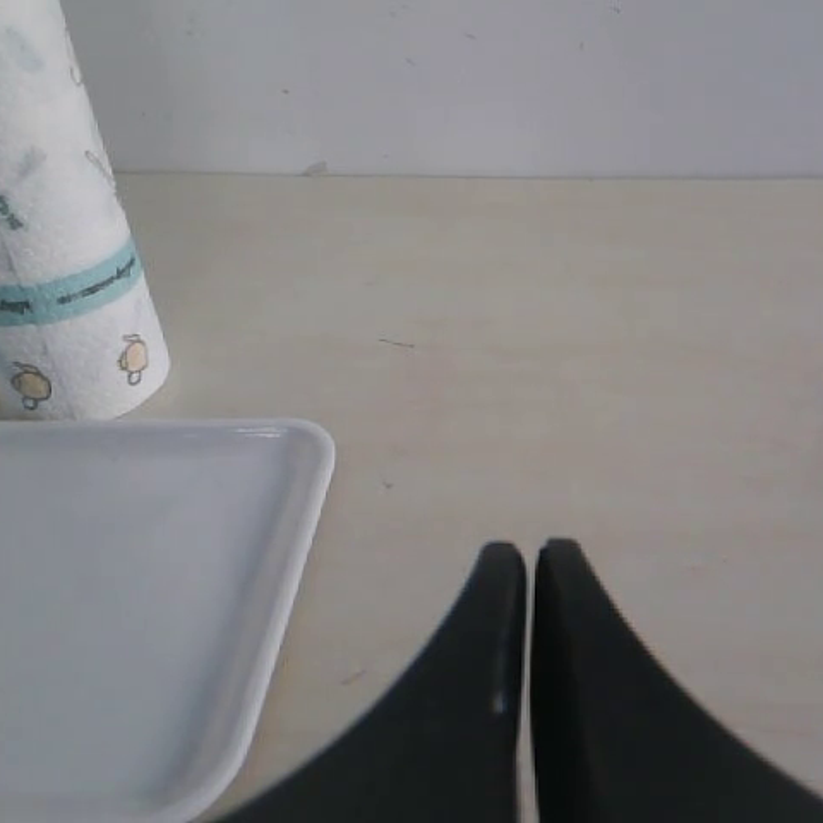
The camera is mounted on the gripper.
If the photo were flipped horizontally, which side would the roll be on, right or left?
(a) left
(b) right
(b) right
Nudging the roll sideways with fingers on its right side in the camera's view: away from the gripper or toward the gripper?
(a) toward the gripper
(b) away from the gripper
(b) away from the gripper
